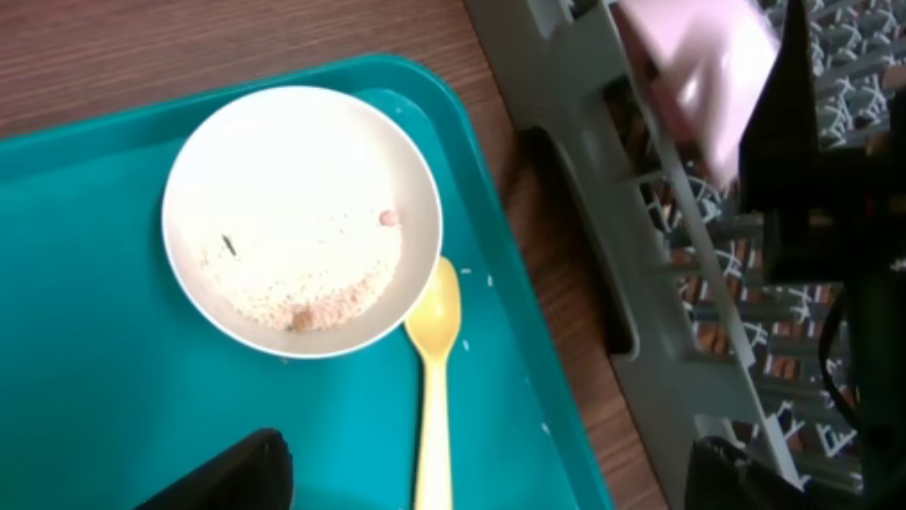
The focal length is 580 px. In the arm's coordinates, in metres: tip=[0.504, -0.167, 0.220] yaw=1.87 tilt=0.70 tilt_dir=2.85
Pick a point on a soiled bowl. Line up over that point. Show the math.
Soiled bowl: at (258, 142)
Where the gripper would land: (302, 360)
Gap right in the picture ≈ -0.028 m
Gap up in the picture ≈ 0.103 m
Picture right, in the arm's axes = (cos(yaw), sin(yaw)) = (cos(1.87), sin(1.87)) = (-0.295, 0.956)
Picture up, in the arm's axes = (-sin(yaw), cos(yaw)) = (-0.956, -0.295)
Move = gap right * picture right + gap up * picture up = -0.028 * (-0.295, 0.956) + 0.103 * (-0.956, -0.295) = (-0.090, -0.057) m
New position = tip + move = (0.504, -0.167) + (-0.090, -0.057) = (0.414, -0.224) m
Length of the move = sqrt((-0.090)^2 + (-0.057)^2) = 0.107 m
Lined up before moving (within 0.02 m)? 0.107 >= 0.02, so no
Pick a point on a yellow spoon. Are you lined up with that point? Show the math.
Yellow spoon: at (436, 315)
Where the gripper would land: (302, 360)
Gap right in the picture ≈ 0.067 m
Gap up in the picture ≈ 0.023 m
Picture right, in the arm's axes = (cos(yaw), sin(yaw)) = (cos(1.87), sin(1.87)) = (-0.295, 0.956)
Picture up, in the arm's axes = (-sin(yaw), cos(yaw)) = (-0.956, -0.295)
Move = gap right * picture right + gap up * picture up = 0.067 * (-0.295, 0.956) + 0.023 * (-0.956, -0.295) = (-0.042, 0.057) m
New position = tip + move = (0.504, -0.167) + (-0.042, 0.057) = (0.462, -0.110) m
Length of the move = sqrt((-0.042)^2 + 0.057^2) = 0.071 m
Lined up (within 0.02 m)? 0.071 >= 0.02, so no
